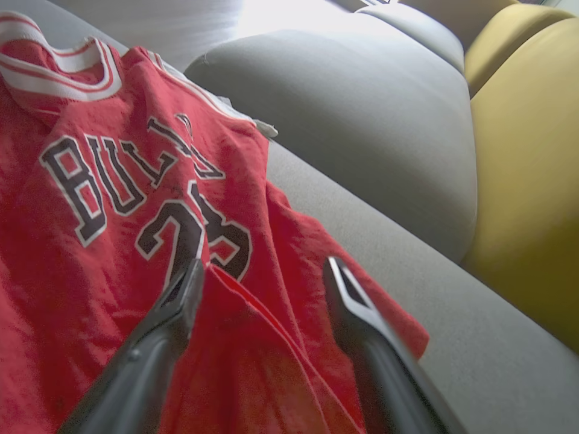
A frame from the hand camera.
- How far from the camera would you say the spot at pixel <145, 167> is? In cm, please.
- 20 cm
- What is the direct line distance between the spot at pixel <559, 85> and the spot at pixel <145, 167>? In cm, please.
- 79 cm
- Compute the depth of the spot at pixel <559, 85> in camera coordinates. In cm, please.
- 62 cm
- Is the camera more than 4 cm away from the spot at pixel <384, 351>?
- yes
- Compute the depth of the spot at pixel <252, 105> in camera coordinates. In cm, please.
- 50 cm
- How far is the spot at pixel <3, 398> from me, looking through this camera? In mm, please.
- 102 mm
